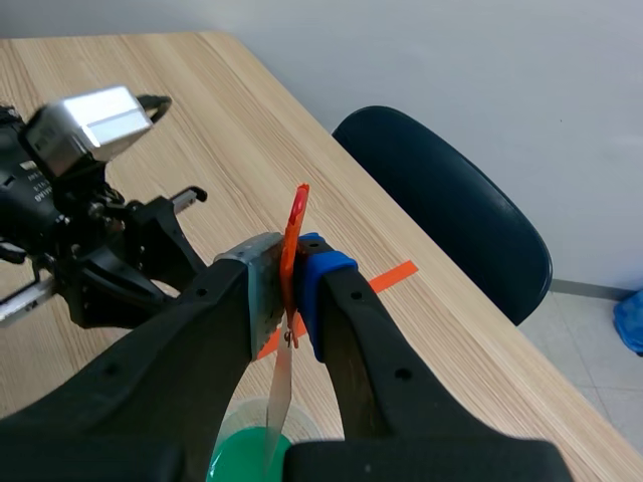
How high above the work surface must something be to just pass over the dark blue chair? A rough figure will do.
69 mm

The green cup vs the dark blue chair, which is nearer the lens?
the green cup

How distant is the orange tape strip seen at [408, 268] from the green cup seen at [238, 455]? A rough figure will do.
322 mm

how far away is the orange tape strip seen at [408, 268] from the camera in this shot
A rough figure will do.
548 mm

